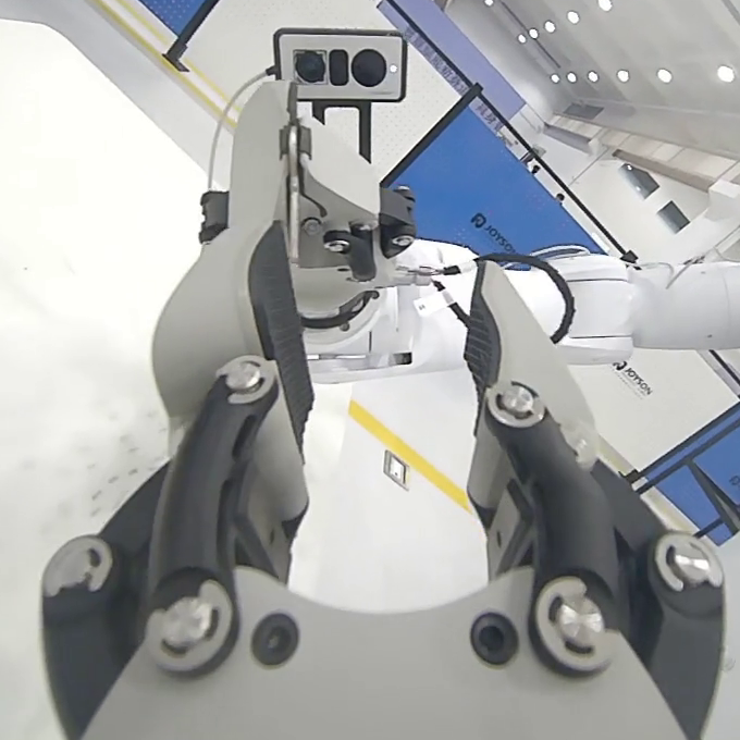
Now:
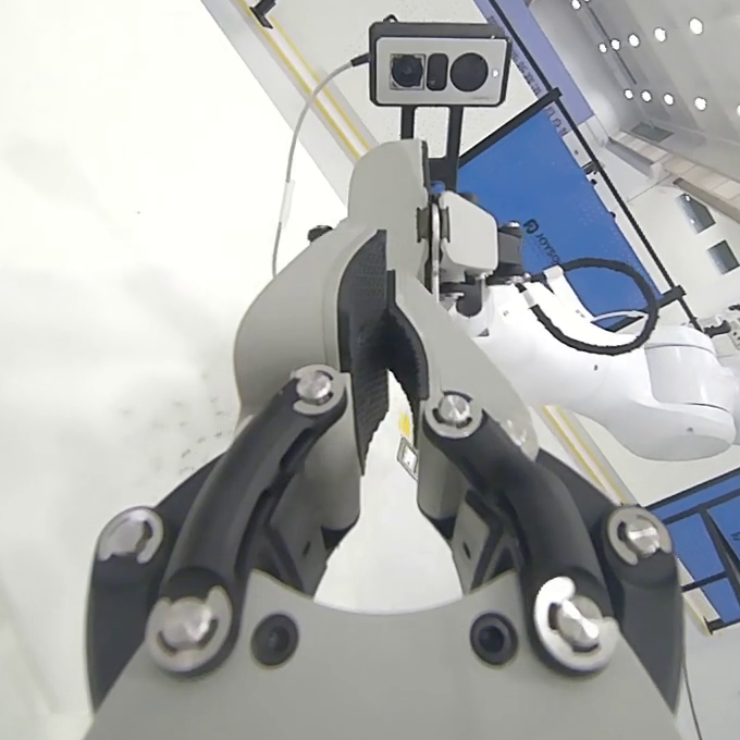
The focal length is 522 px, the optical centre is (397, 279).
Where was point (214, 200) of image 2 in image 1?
[113, 245]
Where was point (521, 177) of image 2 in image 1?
[461, 175]
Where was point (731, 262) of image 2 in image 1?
[682, 221]
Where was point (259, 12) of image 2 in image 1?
[172, 57]
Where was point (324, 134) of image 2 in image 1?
hidden
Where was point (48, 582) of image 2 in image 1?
out of view
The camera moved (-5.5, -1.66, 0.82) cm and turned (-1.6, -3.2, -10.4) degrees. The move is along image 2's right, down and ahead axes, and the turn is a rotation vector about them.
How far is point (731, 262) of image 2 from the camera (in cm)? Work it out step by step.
In image 1: (682, 221)
Lens distortion: small
Corrected for the turn = (682, 221) rotated by (1.6, 3.2, 10.4) degrees = (729, 261)
Parallax in x = 729 - 731 = -2 px, too small to triangulate
Depth: about 583.2 cm
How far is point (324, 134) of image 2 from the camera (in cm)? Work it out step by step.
In image 1: hidden, so can't triangulate
Depth: about 306.1 cm
